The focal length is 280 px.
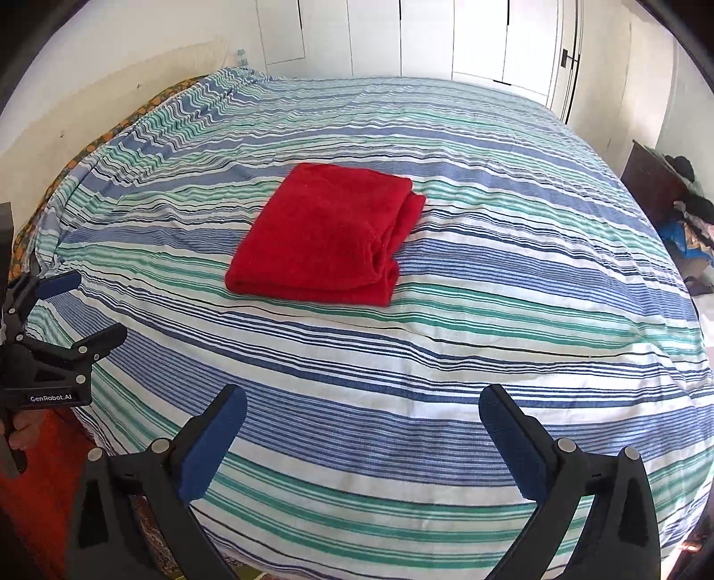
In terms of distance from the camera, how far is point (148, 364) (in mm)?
217

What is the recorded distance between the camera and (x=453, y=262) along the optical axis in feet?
0.872

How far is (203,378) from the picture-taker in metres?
0.207

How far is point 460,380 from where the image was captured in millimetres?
194

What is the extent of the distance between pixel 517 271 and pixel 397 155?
295 millimetres

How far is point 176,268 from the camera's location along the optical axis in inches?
11.98

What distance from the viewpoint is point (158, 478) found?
51 millimetres

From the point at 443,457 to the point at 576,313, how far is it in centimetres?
19.9

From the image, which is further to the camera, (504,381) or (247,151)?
(247,151)

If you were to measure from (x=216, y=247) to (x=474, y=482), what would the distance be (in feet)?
1.220

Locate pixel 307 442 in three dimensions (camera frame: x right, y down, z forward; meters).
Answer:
(-0.038, 0.098, 0.176)

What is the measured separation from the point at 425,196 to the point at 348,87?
1.019 meters

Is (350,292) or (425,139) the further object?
(425,139)

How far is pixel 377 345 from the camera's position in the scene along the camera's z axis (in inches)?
8.57

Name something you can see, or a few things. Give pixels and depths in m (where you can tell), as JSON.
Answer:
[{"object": "striped bed", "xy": [446, 357], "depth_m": 0.207}, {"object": "dark wooden stand", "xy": [646, 183]}]

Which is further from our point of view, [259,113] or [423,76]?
[423,76]

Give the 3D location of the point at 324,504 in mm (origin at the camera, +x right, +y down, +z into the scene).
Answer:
(-24, 133, 147)

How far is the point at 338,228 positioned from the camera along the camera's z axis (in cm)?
26.5
